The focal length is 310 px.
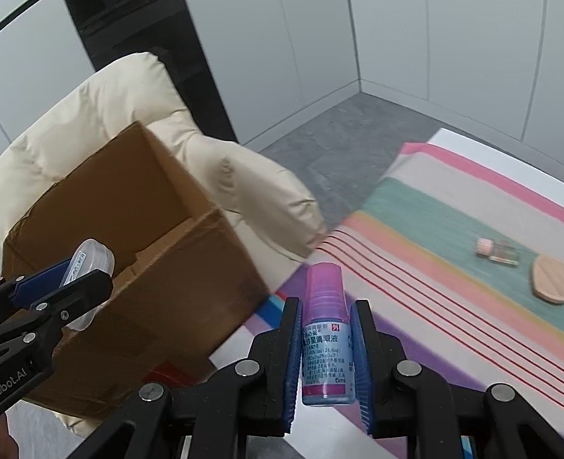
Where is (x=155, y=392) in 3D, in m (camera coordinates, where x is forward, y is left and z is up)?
(0.068, 0.034, -0.041)

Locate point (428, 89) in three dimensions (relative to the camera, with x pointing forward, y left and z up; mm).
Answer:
(1165, -625, 622)

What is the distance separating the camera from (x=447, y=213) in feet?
1.267

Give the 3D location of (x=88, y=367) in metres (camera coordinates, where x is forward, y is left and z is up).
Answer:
(0.235, 0.188, -0.129)

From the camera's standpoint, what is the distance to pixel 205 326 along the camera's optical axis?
326 millimetres

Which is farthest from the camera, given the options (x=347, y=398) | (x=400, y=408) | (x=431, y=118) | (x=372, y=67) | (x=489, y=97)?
(x=372, y=67)

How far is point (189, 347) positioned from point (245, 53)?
1106 millimetres

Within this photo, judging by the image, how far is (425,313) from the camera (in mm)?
313

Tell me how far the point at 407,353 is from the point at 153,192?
44.5 cm

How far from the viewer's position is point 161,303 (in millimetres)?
262

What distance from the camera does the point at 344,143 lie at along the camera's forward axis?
1281 millimetres

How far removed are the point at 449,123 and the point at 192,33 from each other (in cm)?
112.2

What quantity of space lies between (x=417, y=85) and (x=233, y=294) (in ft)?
4.266

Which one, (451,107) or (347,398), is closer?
(347,398)

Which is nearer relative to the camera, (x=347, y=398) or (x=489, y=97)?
(x=347, y=398)

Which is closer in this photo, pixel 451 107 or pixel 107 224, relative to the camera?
pixel 107 224

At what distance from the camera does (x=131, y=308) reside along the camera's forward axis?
0.239 m

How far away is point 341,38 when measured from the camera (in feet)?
4.166

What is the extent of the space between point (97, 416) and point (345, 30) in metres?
1.605

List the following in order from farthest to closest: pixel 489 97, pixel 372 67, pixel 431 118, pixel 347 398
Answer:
pixel 372 67, pixel 431 118, pixel 489 97, pixel 347 398

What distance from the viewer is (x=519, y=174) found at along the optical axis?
1.277 ft

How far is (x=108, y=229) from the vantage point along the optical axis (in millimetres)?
467

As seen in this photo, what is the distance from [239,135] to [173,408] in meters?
1.301
